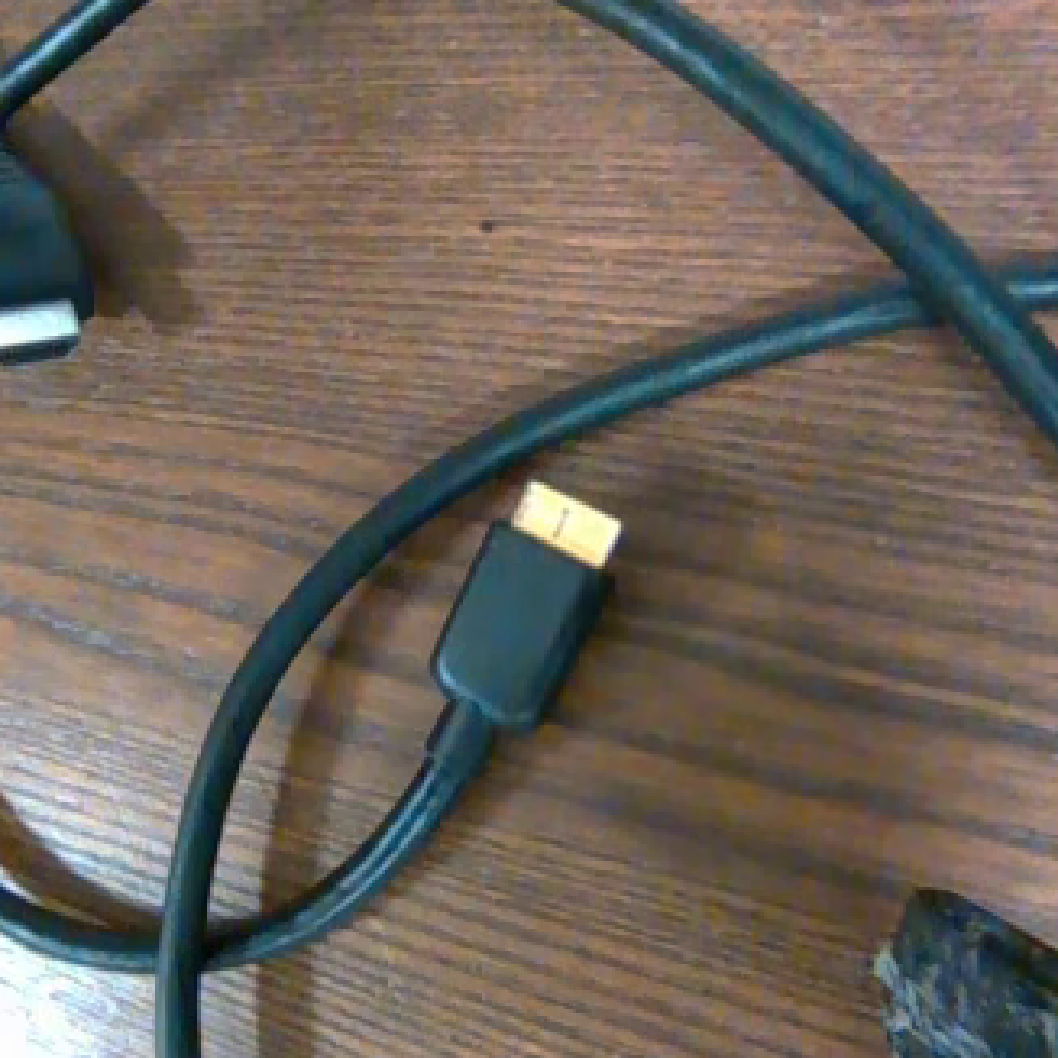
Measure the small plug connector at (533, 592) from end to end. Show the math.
Physical size ≈ 2.7 cm
Edges: (476, 707), (579, 502)
Size in the image = sqrt((579 - 476)^2 + (707 - 502)^2) = 229 px
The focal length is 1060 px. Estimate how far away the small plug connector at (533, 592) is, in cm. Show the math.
Distance = focal length * physical size / size in the image = 1060 * 2.7 / 229 = 12.5 cm
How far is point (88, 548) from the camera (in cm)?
16.2
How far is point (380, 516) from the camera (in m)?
0.14
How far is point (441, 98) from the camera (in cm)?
15.2
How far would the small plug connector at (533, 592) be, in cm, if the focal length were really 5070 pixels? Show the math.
Distance = focal length * physical size / size in the image = 5070 * 2.7 / 229 = 59.8 cm
